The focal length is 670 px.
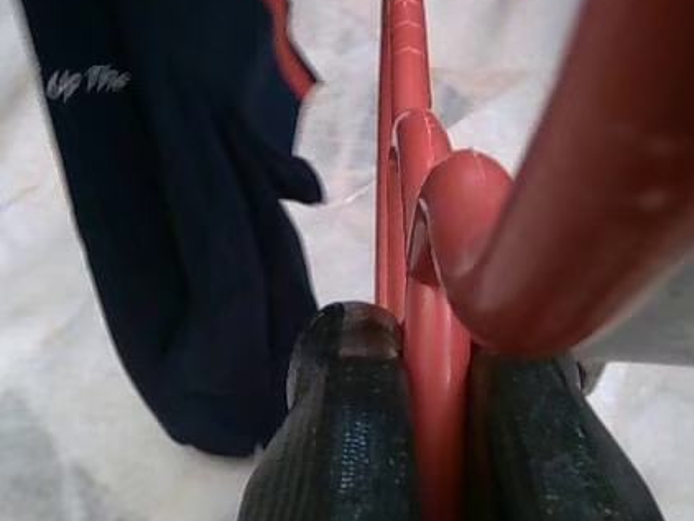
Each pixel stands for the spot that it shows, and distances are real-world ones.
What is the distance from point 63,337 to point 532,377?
896 millimetres

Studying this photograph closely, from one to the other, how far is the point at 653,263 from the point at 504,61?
1111 mm

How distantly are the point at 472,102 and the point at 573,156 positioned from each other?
103.5cm

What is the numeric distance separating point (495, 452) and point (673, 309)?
25.7 cm

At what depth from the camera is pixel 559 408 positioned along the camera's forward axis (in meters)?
0.07

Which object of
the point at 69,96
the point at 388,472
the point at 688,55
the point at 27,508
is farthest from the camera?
the point at 27,508

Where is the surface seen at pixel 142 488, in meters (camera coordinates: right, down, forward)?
(-0.247, 0.277, 0.811)

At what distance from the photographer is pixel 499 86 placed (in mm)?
1102

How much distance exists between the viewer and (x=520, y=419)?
0.210 ft

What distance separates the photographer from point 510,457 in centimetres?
6.0

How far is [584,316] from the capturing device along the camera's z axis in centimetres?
9.3

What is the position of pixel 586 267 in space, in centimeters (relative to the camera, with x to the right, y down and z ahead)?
(3.3, 0.1, 9.2)

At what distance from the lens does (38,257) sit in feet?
3.02

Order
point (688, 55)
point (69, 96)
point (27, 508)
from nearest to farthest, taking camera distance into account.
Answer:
point (688, 55), point (69, 96), point (27, 508)

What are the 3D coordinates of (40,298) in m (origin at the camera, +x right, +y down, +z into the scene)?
(-0.402, 0.051, 0.897)

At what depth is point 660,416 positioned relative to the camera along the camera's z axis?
88.6 cm

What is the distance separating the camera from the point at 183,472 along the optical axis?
82.3 centimetres

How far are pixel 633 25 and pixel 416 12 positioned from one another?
9.1 cm

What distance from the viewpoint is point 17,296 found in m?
0.90

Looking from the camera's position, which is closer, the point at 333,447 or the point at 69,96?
the point at 333,447

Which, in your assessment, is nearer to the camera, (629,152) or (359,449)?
(359,449)

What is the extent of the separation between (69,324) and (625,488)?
3.000ft

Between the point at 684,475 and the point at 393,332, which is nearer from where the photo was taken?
the point at 393,332
